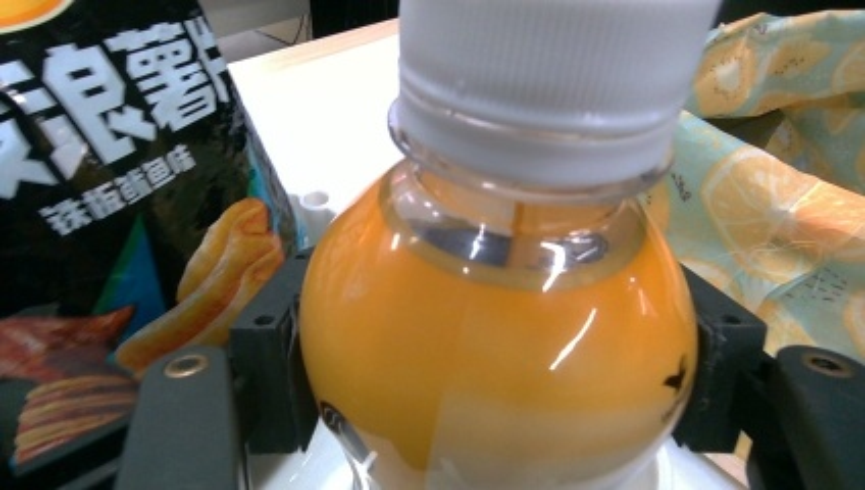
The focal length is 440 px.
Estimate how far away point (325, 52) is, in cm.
47.2
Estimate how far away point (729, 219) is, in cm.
15.6
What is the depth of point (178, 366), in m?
0.065
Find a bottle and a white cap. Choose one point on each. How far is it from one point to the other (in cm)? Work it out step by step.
Bottle: pixel (500, 331), depth ≈ 5.8 cm
White cap: pixel (545, 82), depth ≈ 4.8 cm
Difference across the image ≈ 2.9 cm
Depth difference = 5.8 - 4.8 = 1.0 cm
Straight-line distance = sqrt(difference across the image^2 + depth difference^2) = sqrt(2.9^2 + 1.0^2) = 3.1 cm
